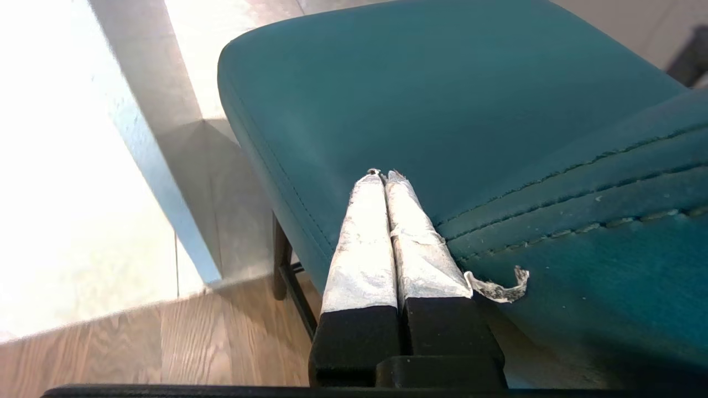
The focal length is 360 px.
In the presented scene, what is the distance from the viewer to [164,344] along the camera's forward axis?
0.750 metres

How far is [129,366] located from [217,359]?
6.74 inches

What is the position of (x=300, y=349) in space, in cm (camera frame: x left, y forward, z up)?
(12.2, 78.2, -32.5)

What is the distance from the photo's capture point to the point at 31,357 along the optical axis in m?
0.702

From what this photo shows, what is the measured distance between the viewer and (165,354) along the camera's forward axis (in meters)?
0.738

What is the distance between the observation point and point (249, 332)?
0.788 meters

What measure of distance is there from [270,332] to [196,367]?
0.159 m

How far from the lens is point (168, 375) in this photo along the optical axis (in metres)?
0.713

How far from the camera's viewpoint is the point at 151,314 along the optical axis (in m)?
0.787

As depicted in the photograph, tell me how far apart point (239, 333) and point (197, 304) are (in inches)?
4.80

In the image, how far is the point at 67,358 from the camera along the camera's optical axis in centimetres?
71.0

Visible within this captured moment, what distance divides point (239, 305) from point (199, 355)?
13.0 cm

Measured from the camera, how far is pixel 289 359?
30.08 inches

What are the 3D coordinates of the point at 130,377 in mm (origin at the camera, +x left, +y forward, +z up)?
(448, 699, -350)

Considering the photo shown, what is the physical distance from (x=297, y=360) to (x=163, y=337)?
290 millimetres

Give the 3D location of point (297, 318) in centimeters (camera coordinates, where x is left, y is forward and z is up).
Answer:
(13.4, 82.2, -26.8)

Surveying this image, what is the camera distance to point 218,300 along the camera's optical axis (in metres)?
0.823
